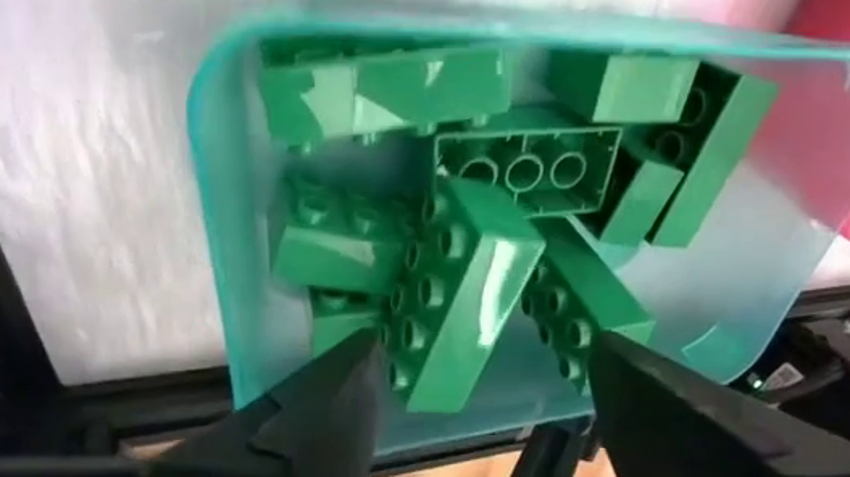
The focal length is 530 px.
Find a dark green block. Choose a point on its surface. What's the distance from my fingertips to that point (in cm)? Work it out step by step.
Where the fingertips would meet: pixel (494, 349), depth ≈ 10.9 cm
Dark green block: pixel (581, 303), depth ≈ 16.5 cm
Forward = object depth − fingertip depth = 16.5 − 10.9 = 5.6 cm
Right of the fingertips ≈ 3.3 cm
Down from the fingertips ≈ -0.5 cm
Distance = √(forward² + right² + down²) = √(5.6² + 3.3² + (-0.5)²) = 6.5 cm
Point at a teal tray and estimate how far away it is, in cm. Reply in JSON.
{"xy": [718, 287], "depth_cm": 20.6}
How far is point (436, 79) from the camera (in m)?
0.117
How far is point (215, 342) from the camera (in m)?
0.200
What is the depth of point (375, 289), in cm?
15.4
